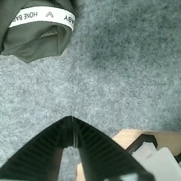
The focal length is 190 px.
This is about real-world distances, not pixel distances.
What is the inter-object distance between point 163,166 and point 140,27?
13.0 cm

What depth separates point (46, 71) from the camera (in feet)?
0.566

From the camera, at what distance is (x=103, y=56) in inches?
6.62

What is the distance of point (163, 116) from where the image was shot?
188 millimetres

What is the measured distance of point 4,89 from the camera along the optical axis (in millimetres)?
178

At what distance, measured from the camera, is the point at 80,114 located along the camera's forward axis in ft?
0.621

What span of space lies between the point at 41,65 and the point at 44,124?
6.1cm

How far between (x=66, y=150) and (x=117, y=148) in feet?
0.391

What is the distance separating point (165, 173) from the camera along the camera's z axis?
0.187 m

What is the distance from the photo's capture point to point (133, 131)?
20.7 cm

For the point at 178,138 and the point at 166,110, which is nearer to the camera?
the point at 166,110

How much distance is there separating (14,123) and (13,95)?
3.1 cm

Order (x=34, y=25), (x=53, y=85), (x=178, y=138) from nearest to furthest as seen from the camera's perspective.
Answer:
1. (x=34, y=25)
2. (x=53, y=85)
3. (x=178, y=138)

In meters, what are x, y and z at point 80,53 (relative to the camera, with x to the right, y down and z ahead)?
(-0.009, -0.032, 0.167)

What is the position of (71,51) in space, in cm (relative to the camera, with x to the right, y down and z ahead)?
(-1.7, -3.4, 16.6)

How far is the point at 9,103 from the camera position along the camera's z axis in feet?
0.605

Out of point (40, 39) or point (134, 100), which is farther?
point (134, 100)

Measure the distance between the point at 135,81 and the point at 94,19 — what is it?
6.5cm

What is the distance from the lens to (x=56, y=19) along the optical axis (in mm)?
134

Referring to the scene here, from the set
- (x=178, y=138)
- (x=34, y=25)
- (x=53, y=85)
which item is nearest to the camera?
(x=34, y=25)

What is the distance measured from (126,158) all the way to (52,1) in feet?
0.366

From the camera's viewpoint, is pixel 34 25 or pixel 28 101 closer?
pixel 34 25

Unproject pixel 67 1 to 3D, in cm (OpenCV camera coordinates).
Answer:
(-1.7, -6.3, 13.7)
